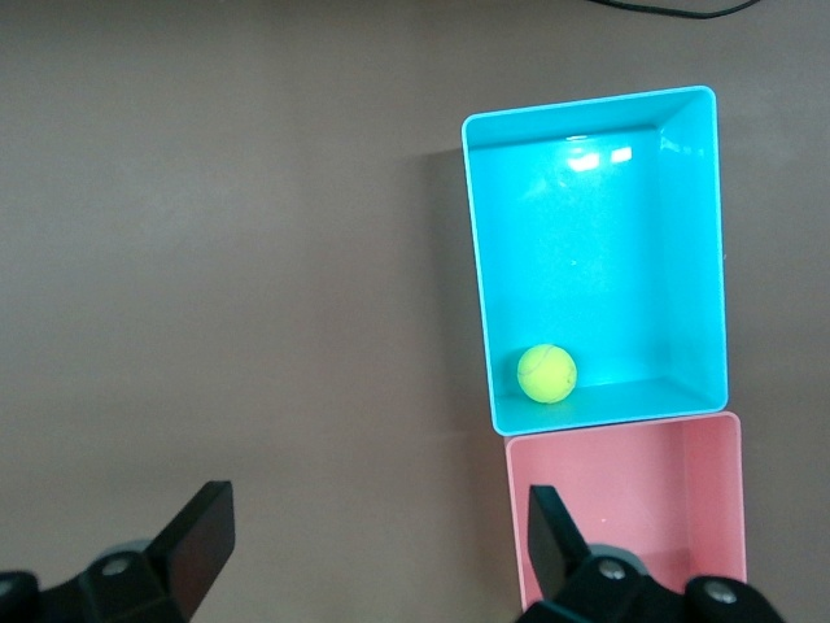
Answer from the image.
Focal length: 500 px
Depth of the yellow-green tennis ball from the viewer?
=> ~0.564 m.
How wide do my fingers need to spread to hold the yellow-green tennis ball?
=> ~0.065 m.
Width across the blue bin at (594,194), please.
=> ~0.251 m.
